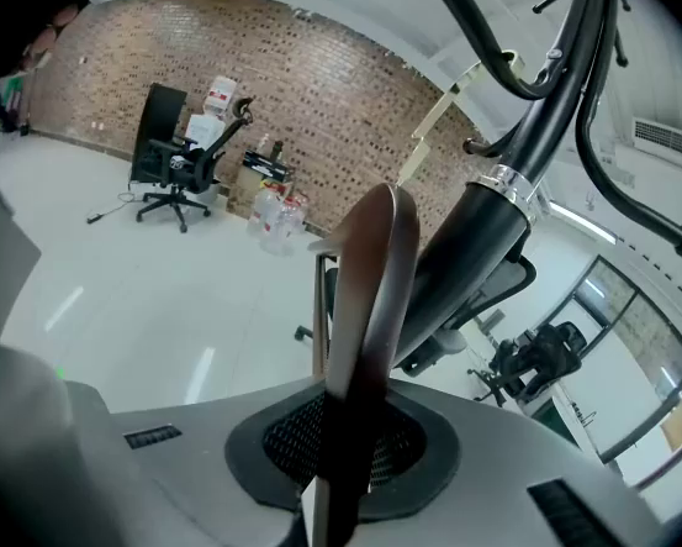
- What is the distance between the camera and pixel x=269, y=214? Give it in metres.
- Around 2.83 m
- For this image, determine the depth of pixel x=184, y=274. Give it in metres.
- Around 1.93 m
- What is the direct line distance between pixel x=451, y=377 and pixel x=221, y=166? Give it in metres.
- Around 6.46 m
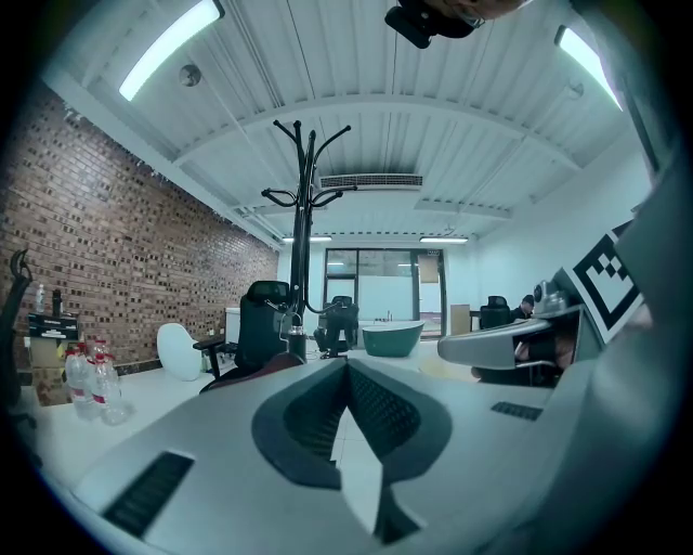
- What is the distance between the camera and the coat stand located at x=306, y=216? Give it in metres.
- Around 0.81 m
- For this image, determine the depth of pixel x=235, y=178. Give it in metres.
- Around 3.88 m
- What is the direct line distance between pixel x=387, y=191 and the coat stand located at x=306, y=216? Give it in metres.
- Around 3.82 m
